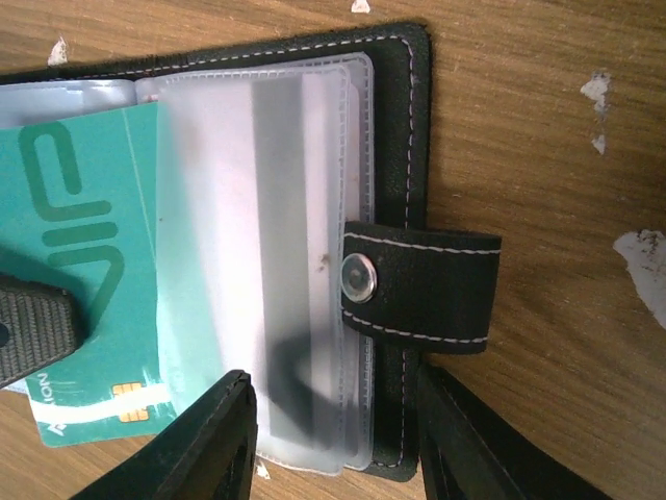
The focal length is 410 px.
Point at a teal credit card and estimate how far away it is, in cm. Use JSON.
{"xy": [77, 176], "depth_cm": 10.3}
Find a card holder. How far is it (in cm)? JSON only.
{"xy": [393, 244], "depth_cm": 7.4}
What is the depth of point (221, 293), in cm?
9.9
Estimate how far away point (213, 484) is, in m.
0.073
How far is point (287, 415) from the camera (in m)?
0.097
